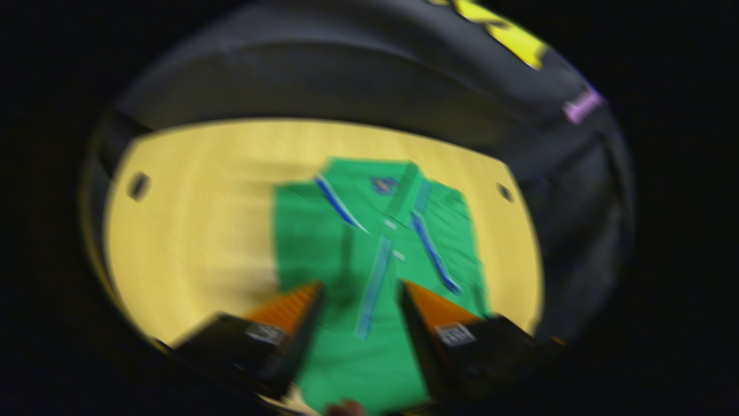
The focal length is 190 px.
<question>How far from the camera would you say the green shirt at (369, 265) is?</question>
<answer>Roughly 20.6 centimeters.</answer>
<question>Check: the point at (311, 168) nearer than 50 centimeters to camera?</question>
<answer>Yes.</answer>
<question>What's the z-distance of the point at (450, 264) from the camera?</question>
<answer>Roughly 23.9 centimeters.</answer>
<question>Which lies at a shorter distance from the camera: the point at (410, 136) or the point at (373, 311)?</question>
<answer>The point at (373, 311).</answer>
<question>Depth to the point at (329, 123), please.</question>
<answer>Roughly 29.3 centimeters.</answer>
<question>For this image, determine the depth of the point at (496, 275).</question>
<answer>Roughly 27.1 centimeters.</answer>
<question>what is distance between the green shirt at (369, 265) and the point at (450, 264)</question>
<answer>Roughly 12.3 centimeters.</answer>
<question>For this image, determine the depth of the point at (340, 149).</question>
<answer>Roughly 27.4 centimeters.</answer>
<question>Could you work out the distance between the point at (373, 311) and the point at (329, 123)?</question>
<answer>Roughly 33.6 centimeters.</answer>
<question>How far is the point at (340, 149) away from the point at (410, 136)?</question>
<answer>Roughly 17.0 centimeters.</answer>
